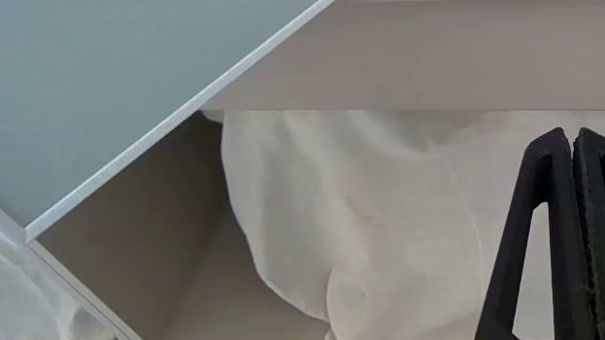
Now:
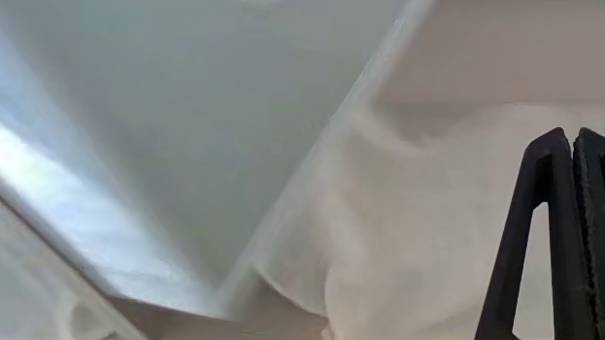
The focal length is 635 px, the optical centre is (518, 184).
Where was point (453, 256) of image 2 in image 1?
[456, 262]
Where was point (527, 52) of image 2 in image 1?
[533, 60]
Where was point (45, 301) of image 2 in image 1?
[45, 307]
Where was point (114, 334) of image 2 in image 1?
out of view
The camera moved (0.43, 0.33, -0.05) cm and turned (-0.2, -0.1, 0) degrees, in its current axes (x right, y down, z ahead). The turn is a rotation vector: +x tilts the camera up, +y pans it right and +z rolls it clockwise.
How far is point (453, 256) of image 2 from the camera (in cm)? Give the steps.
In image 1: (456, 262)
Lens distortion: small
Corrected for the turn = (456, 262) rotated by (0.2, 0.1, 0) degrees = (457, 260)
Disparity in x = 457 − 453 = 4 px, too small to triangulate
Estimated depth ≈ 67.0 cm
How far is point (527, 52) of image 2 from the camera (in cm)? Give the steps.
In image 1: (533, 60)
Lens distortion: small
Corrected for the turn = (533, 60) rotated by (0.2, 0.1, 0) degrees = (534, 58)
Disparity in x = 534 − 527 = 7 px, too small to triangulate
Estimated depth ≈ 38.0 cm
